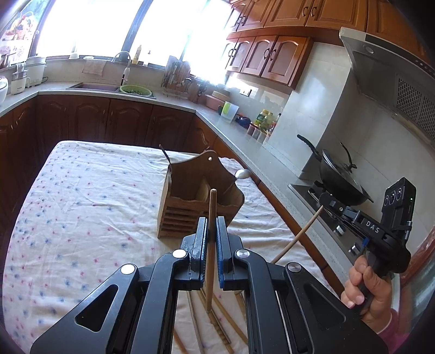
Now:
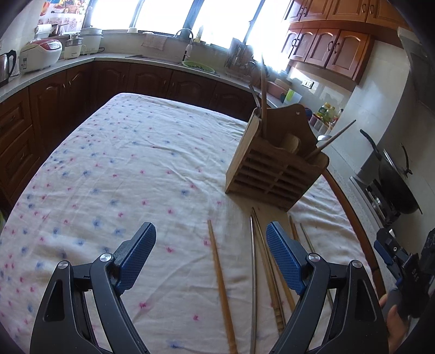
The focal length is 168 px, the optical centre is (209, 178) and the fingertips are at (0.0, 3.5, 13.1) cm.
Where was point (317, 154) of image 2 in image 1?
[234, 192]
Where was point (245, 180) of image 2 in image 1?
[170, 227]
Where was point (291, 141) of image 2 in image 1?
[204, 190]
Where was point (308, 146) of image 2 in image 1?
[226, 184]
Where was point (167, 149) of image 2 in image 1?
[104, 205]
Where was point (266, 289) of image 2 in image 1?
[202, 311]
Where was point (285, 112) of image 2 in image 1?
[196, 161]
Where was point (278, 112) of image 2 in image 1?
[189, 163]
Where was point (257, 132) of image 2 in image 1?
[168, 193]
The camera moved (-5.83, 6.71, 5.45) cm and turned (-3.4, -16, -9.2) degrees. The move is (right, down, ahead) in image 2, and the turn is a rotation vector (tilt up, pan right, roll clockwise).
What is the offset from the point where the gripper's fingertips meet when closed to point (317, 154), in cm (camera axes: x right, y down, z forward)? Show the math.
Same point in image 1: (234, 192)
Lens distortion: too large to triangulate
Estimated depth ≈ 25.8 cm
Right of the camera ≈ 19.8 cm
Down from the camera ≈ -4.5 cm
From the fingertips = (right, down, depth) - fingertips = (19.8, -4.5, 25.8) - (0.0, 3.5, 13.1) = (19.8, -8.0, 12.7) cm
Would the fingertips close on that exact spot? no
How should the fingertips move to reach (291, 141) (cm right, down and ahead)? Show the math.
Same point in image 1: (204, 190)
Lens distortion: too large to triangulate
Estimated depth ≈ 24.2 cm
Right of the camera ≈ 13.2 cm
Down from the camera ≈ -5.9 cm
From the fingertips = (right, down, depth) - fingertips = (13.2, -5.9, 24.2) - (0.0, 3.5, 13.1) = (13.2, -9.4, 11.1) cm
Would the fingertips close on that exact spot? no
